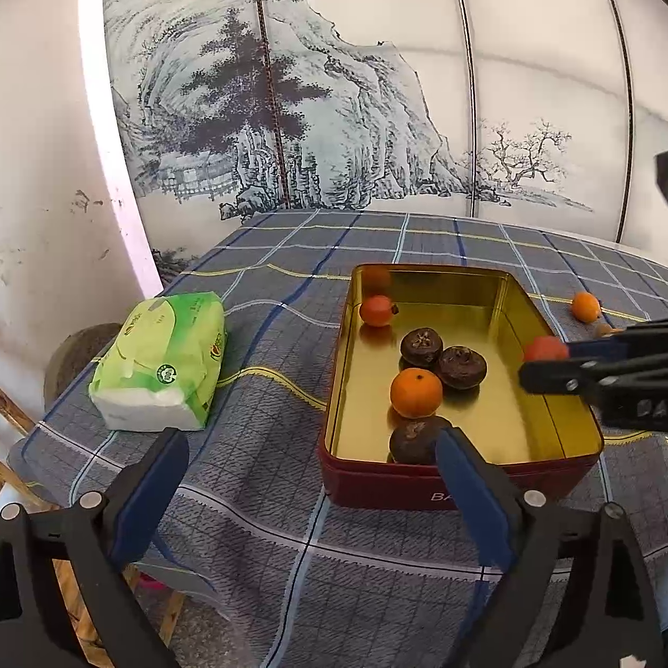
> I'd like to know the width of the small red tomato. Answer in mm. Roughly is fine. Just the number.
34
> From the camera's point of view, which is nearer: the green tissue pack or the painted screen?
green tissue pack
> At what distance from the camera does the gold-lined red tin appear, in mm? Roughly is fine. Just the number.
162
